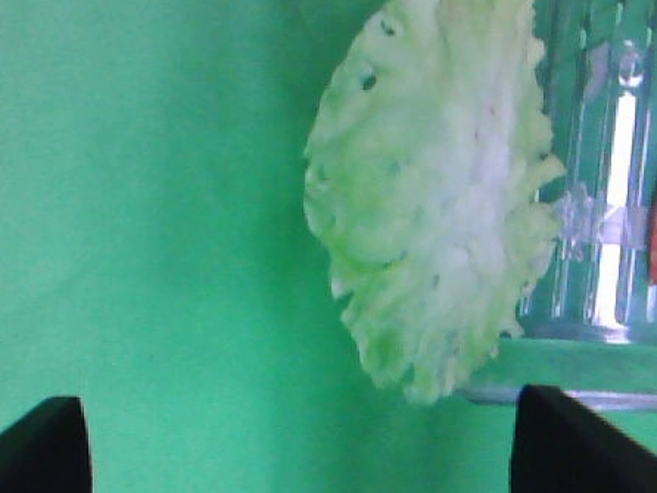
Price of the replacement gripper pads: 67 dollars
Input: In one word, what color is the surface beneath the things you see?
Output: Green
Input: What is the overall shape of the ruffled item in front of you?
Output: A long oval, narrowing at the bottom
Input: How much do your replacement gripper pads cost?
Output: The replacement gripper pads cost 67 dollars.
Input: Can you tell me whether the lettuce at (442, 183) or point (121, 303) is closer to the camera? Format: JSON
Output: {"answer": "lettuce at (442, 183)"}
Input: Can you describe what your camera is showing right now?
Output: A pale green, leaf-like item with ruffled edges and a whitish middle lies on a green surface. To the right is a clear, ridged plastic object with a bit of red at the edge of the view. The dark tips of my gripper show at the two bottom corners.
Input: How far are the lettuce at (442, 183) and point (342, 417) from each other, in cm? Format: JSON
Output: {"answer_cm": 10.4}
